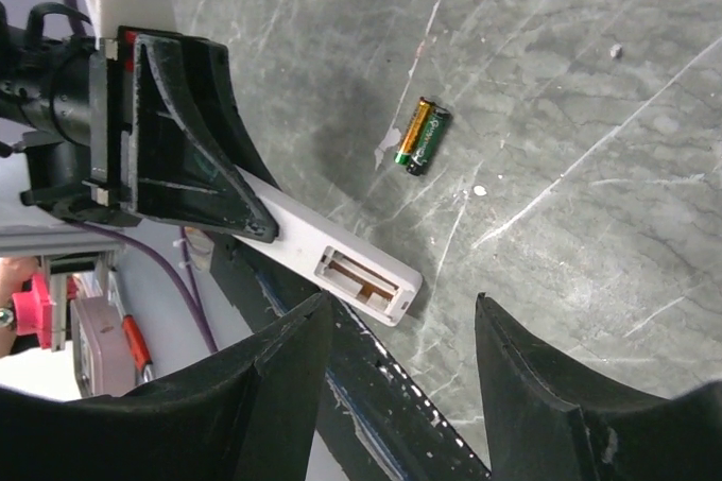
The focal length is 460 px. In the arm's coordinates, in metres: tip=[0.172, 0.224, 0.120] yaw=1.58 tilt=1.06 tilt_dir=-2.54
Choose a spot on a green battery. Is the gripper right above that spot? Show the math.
Green battery: at (440, 116)
Spot straight below the gripper: (565, 274)
Offset right in the image: about -0.074 m
Offset up in the image: about 0.087 m
Image right, in the arm's axes = (cos(yaw), sin(yaw)) = (cos(1.58), sin(1.58)) = (-0.009, 1.000)
Image up, in the arm's axes = (-sin(yaw), cos(yaw)) = (-1.000, -0.009)
Move = offset right * image right + offset up * image up = -0.074 * (-0.009, 1.000) + 0.087 * (-1.000, -0.009) = (-0.086, -0.075) m
Goal = tip + move = (0.172, 0.224) + (-0.086, -0.075) = (0.086, 0.149) m
Distance to move = sqrt((-0.086)^2 + (-0.075)^2) = 0.114 m
Lined up (within 0.02 m)? 0.114 >= 0.02, so no
